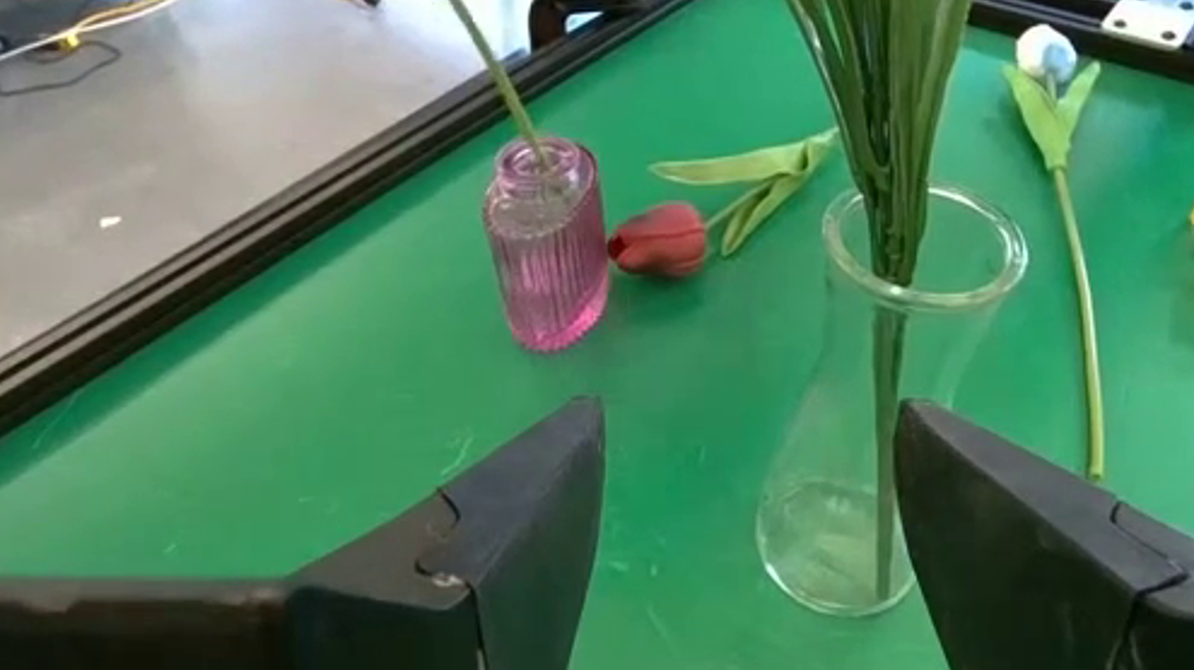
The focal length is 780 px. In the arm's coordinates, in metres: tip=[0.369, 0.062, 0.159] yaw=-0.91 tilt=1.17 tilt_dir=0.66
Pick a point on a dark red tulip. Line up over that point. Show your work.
Dark red tulip: at (664, 242)
Where the gripper would land: below the image
Error right in the image ≈ -0.013 m
Error up in the image ≈ 0.218 m
Image right, in the arm's axes = (cos(yaw), sin(yaw)) = (cos(-0.91), sin(-0.91)) = (0.614, -0.790)
Image up, in the arm's axes = (-sin(yaw), cos(yaw)) = (0.790, 0.614)
Move = error right * image right + error up * image up = -0.013 * (0.614, -0.790) + 0.218 * (0.790, 0.614) = (0.164, 0.144) m
New position = tip + move = (0.369, 0.062) + (0.164, 0.144) = (0.533, 0.206) m
Length of the move = sqrt(0.164^2 + 0.144^2) = 0.218 m
Lined up before the move (within 0.02 m)? 0.218 >= 0.02, so no
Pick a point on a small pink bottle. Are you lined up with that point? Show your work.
Small pink bottle: at (546, 244)
Where the gripper would land: below the image
Error right in the image ≈ -0.062 m
Error up in the image ≈ 0.185 m
Image right, in the arm's axes = (cos(yaw), sin(yaw)) = (cos(-0.91), sin(-0.91)) = (0.614, -0.790)
Image up, in the arm's axes = (-sin(yaw), cos(yaw)) = (0.790, 0.614)
Move = error right * image right + error up * image up = -0.062 * (0.614, -0.790) + 0.185 * (0.790, 0.614) = (0.108, 0.163) m
New position = tip + move = (0.369, 0.062) + (0.108, 0.163) = (0.477, 0.225) m
Length of the move = sqrt(0.108^2 + 0.163^2) = 0.196 m
Lined up (within 0.02 m)? 0.196 >= 0.02, so no
